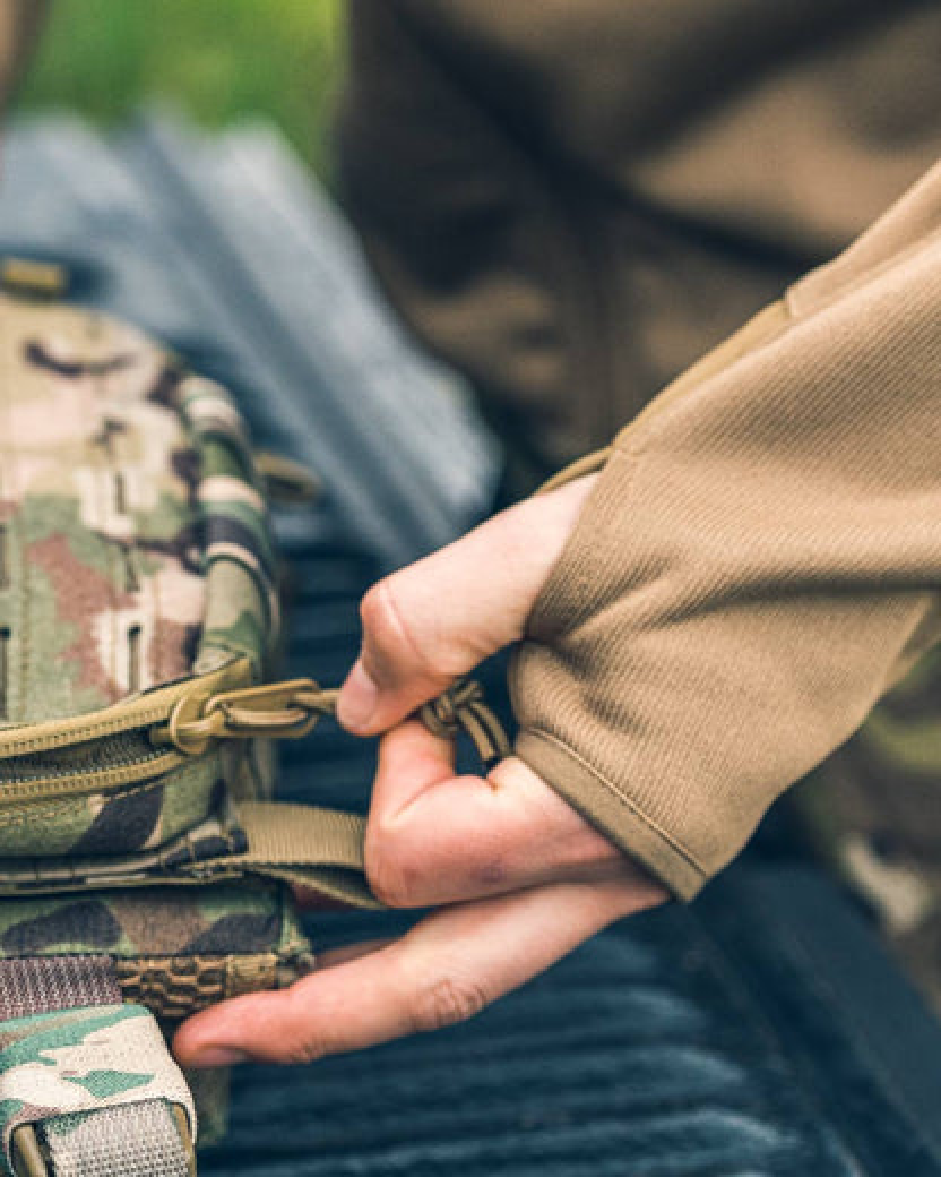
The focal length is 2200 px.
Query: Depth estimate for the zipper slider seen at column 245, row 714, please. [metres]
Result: Roughly 0.429 m.
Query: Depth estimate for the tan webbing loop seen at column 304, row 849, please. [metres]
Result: Roughly 0.436 m.
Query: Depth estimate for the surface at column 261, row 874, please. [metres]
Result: Roughly 0.434 m.
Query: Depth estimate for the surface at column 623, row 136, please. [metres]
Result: Roughly 0.536 m.
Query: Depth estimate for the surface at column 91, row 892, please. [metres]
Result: Roughly 0.426 m.
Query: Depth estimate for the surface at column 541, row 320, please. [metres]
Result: Roughly 0.581 m.
